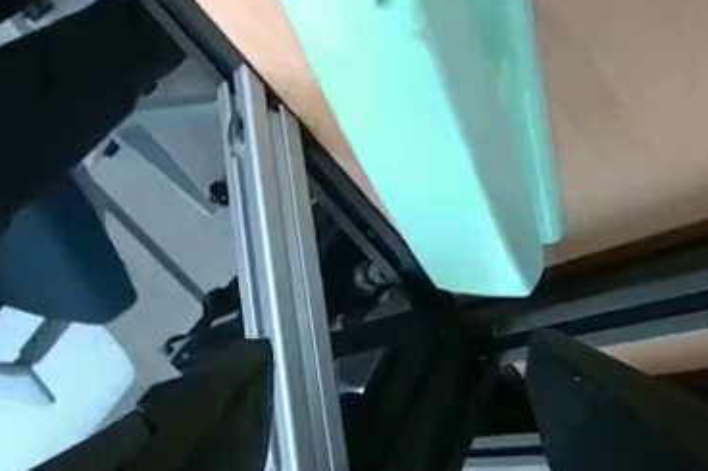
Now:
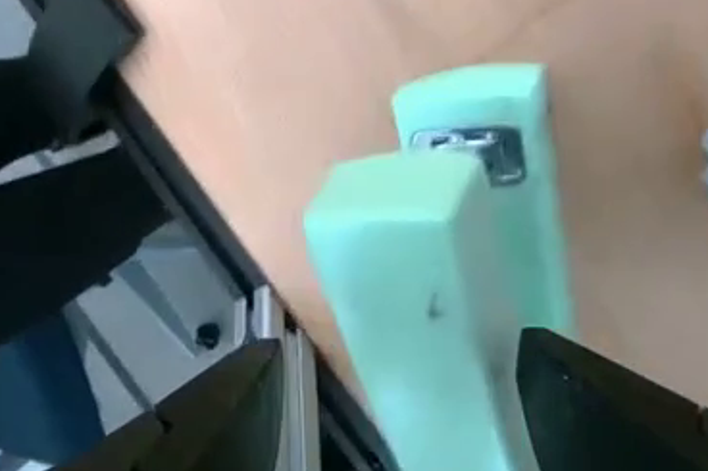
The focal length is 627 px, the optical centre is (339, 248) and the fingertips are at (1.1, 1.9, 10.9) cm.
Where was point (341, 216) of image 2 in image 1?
out of view
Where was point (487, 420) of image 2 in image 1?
[444, 115]
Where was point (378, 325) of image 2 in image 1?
[327, 21]
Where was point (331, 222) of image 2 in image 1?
out of view
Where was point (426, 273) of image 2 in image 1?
out of view
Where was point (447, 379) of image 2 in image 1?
[399, 72]
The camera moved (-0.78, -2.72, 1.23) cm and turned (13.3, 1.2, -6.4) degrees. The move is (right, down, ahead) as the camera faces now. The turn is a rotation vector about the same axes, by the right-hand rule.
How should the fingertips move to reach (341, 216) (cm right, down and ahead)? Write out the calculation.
Same point in image 1: out of view, so can't triangulate
Depth by eye: about 10.1 cm
Right of the camera = (x - centre x) * depth / focal length = (341 - 339) * 10.1 / 627 = 0.0 cm
Down from the camera = (y - centre y) * depth / focal length = (216 - 248) * 10.1 / 627 = -0.5 cm
From the fingertips = (right, down, depth) - fingertips = (0.0, -0.5, 10.1) - (1.1, 1.9, 10.9) = (-1.1, -2.4, -0.8) cm
Between the fingers? no
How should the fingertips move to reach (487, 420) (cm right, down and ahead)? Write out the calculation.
Same point in image 1: (444, 115)
Lens distortion: small
With the camera's turn undone = (444, 115) rotated by (-13.3, -1.2, 6.4) degrees = (434, 274)
Shift in y = 274 - 420 = -146 px
Pixels from centre = 274 - 248 = 26 px
Depth = (focal length * move down - pixels from centre * move ahead) / shift = (627 * (-2.72) - 26 * 1.23) / (-146) = (-1705.44 - 31.98) / (-146) = -1737.42 / (-146) = 11.9 cm
Right of the camera = (x - centre x) * depth / focal length = (487 - 339) * 11.9 / 627 = 2.8 cm
Down from the camera = (y - centre y) * depth / focal length = (420 - 248) * 11.9 / 627 = 3.3 cm
From the fingertips = (right, down, depth) - fingertips = (2.8, 3.3, 11.9) - (1.1, 1.9, 10.9) = (1.7, 1.4, 1.0) cm
Between the fingers? maybe
